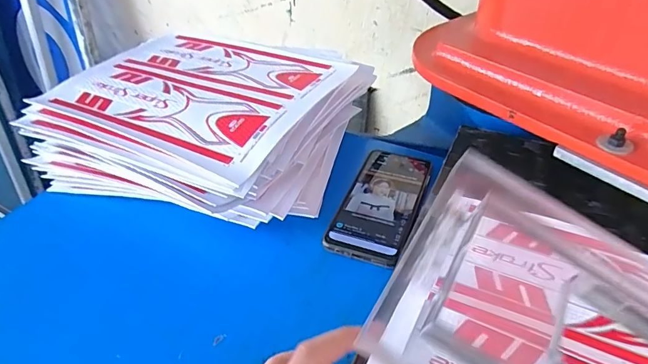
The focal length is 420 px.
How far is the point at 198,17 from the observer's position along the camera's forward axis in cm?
137.2

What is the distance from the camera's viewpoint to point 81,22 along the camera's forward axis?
1396 mm

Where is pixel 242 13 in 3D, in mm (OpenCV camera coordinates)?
(-246, -507, 1258)

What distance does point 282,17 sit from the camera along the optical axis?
1.16m

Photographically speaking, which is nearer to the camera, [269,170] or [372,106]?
[269,170]

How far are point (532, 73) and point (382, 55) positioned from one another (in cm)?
64.2

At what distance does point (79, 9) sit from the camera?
1.38 m

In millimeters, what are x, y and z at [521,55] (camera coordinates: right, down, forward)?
(225, -144, 474)

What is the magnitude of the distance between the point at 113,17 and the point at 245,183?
150.4cm

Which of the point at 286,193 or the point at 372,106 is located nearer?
the point at 286,193

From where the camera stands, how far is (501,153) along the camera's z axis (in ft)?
1.57

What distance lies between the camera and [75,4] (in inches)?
54.00

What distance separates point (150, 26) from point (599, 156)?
1584 mm

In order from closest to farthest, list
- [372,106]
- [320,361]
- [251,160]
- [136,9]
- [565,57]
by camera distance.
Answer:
[320,361], [251,160], [565,57], [372,106], [136,9]

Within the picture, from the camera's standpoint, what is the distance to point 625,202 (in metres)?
0.41

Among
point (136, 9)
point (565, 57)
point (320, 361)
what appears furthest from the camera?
point (136, 9)

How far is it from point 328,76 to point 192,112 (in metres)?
0.17

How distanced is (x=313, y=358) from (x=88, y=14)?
1.58 metres

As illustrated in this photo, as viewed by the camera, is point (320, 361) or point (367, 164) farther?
point (367, 164)

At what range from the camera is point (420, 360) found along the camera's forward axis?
0.935ft

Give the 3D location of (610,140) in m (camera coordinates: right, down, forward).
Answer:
(0.258, -0.037, 0.372)

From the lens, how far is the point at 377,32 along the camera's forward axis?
1031 millimetres

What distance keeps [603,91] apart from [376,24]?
2.300ft
